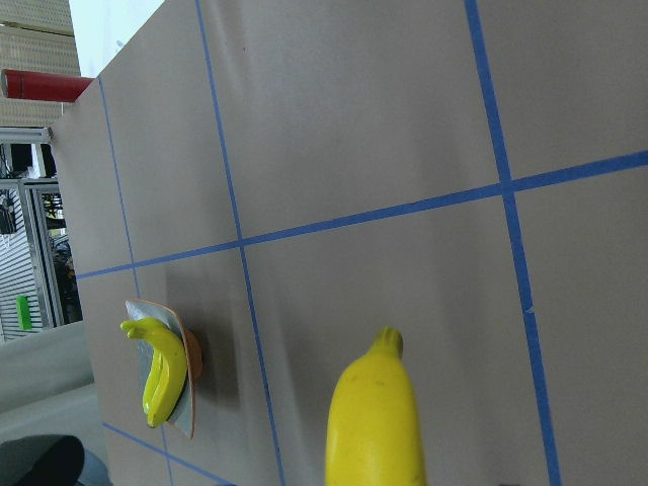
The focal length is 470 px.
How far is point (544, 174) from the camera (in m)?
0.367
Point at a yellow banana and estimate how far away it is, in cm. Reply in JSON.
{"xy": [375, 450], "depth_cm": 15.3}
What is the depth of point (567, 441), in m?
0.381
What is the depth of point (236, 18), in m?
0.614
